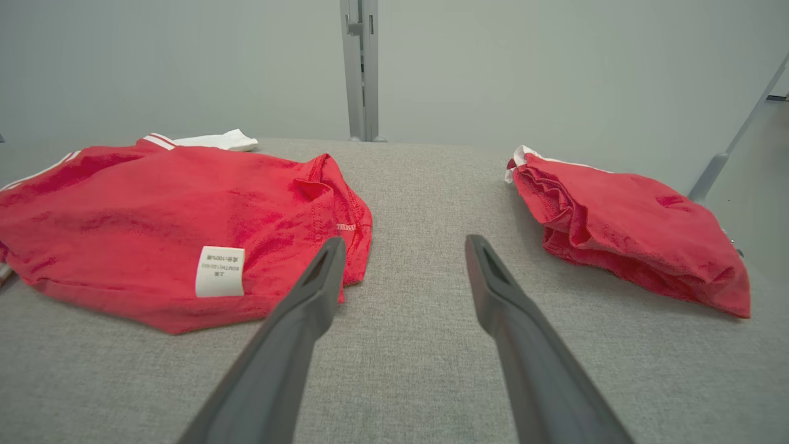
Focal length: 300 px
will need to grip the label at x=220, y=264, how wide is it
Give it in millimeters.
26 mm.
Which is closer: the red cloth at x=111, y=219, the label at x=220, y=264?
The label.
